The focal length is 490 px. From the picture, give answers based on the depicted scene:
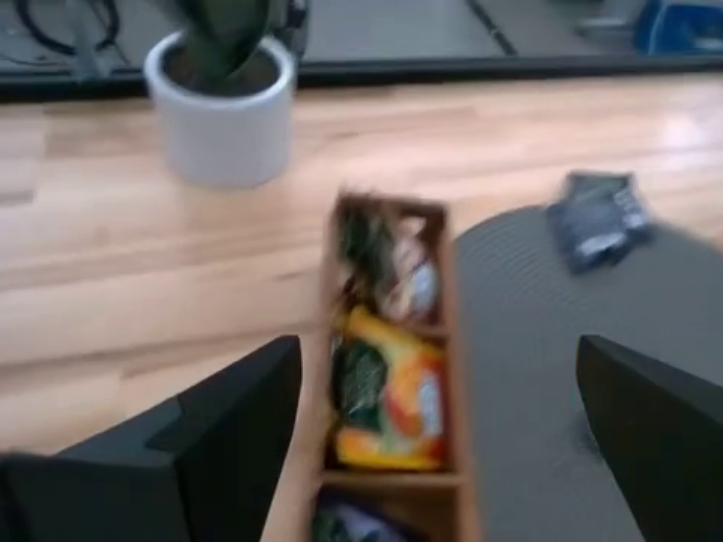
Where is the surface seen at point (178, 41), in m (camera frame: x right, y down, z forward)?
(-0.120, -0.151, 0.330)

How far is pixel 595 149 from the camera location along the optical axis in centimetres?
47.0

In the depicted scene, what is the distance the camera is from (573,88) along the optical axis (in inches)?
20.98

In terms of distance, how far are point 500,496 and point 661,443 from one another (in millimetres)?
213

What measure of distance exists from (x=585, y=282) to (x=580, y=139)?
0.189 m

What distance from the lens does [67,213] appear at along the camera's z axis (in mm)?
345

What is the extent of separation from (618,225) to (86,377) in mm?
385

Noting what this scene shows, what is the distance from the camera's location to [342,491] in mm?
216

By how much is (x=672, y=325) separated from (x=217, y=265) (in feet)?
1.093

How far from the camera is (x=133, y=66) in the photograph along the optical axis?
419 millimetres

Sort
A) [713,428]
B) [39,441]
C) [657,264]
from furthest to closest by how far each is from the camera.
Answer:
[657,264]
[39,441]
[713,428]

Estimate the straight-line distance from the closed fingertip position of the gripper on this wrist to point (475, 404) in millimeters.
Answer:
202

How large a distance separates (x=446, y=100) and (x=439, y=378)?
12.85 inches

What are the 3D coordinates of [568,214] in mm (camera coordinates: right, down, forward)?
(172, -47, 392)

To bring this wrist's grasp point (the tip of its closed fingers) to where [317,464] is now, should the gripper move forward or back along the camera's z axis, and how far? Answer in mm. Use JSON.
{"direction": "forward", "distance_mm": 101}

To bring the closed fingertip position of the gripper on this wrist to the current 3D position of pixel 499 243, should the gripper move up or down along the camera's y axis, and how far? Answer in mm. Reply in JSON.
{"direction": "up", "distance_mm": 42}

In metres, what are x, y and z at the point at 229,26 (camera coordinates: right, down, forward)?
(-0.077, -0.144, 0.292)

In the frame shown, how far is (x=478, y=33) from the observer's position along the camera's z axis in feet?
8.259

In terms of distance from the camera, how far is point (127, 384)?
0.280 metres

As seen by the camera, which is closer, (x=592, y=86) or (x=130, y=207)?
(x=130, y=207)

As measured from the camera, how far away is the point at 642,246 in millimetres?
395

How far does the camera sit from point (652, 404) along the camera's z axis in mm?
77

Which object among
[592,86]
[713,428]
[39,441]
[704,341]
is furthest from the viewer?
[592,86]

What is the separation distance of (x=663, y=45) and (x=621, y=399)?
317.0 centimetres

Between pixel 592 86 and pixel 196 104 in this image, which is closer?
pixel 196 104

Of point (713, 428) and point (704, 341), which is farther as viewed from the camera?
point (704, 341)

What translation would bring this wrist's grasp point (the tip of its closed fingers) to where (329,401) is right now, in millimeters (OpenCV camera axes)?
(-32, 35, 98)
